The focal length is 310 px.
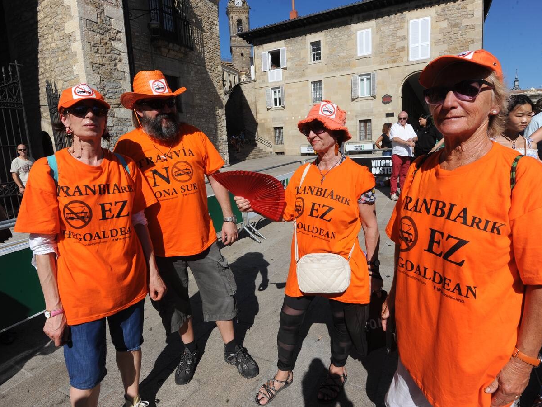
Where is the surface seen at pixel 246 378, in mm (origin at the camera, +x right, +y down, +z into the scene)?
(-192, 1384, 2503)

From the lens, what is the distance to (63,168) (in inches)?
70.0

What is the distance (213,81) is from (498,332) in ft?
58.0

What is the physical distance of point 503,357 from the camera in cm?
115

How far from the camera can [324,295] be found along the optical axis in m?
2.06

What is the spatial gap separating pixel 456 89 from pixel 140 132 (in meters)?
2.17

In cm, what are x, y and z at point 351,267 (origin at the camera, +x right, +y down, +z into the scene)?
(54, 42, 208)

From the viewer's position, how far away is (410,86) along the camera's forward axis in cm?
2565

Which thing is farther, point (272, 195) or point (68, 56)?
point (68, 56)

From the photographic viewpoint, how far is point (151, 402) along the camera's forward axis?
2338mm

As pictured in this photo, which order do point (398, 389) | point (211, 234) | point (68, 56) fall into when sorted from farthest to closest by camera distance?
1. point (68, 56)
2. point (211, 234)
3. point (398, 389)

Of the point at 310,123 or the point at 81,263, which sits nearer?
the point at 81,263

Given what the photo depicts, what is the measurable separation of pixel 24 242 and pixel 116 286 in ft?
6.37

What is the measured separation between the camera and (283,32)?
24916 millimetres

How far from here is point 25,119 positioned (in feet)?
27.8

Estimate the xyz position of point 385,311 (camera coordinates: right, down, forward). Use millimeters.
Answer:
(641, 607, 1741)

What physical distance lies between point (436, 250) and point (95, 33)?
39.2 feet

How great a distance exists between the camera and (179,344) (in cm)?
299

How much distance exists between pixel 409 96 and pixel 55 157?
2932 centimetres

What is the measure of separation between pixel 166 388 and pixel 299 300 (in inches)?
50.8

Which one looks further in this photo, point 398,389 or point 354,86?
point 354,86

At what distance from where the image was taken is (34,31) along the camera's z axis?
443 inches

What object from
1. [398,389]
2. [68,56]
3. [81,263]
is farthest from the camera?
[68,56]
